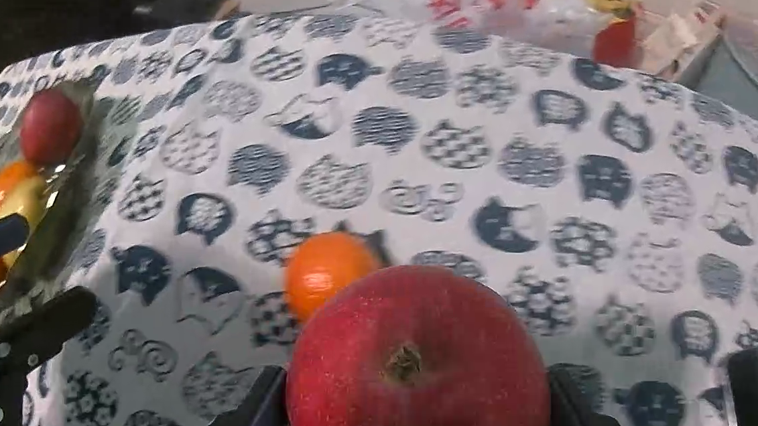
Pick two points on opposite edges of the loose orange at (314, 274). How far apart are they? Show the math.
Real size ≈ 4.4 cm
Opposite edges: (284, 297), (361, 240)
Size in pixels = √((361 - 284)² + (297 - 240)²) = 96 px
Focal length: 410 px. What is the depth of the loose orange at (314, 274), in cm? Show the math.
Depth = focal length × real size / size in pixels = 410 × 4.4 / 96 = 18.8 cm
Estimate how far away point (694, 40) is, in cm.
49.6
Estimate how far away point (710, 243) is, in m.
0.222
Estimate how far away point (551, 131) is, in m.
0.247
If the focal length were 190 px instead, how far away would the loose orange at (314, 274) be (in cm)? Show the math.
Depth = focal length × real size / size in pixels = 190 × 4.4 / 96 = 8.7 cm
